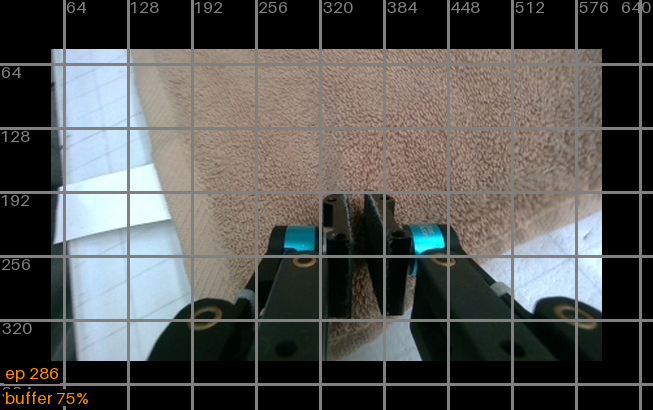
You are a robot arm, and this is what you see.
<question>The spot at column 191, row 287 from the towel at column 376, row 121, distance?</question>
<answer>around 10.6cm</answer>
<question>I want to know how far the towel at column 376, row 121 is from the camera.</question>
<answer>around 13.6cm</answer>
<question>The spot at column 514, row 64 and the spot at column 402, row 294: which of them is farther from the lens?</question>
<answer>the spot at column 514, row 64</answer>
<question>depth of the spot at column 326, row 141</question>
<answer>around 12.9cm</answer>
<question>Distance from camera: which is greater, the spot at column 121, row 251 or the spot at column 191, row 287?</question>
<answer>the spot at column 121, row 251</answer>
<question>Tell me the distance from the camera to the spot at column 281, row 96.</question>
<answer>around 15.1cm</answer>
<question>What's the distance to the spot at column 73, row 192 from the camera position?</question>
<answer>around 15.1cm</answer>
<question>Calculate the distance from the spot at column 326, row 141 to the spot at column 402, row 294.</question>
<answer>around 7.6cm</answer>
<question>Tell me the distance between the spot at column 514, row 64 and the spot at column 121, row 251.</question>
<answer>around 20.1cm</answer>
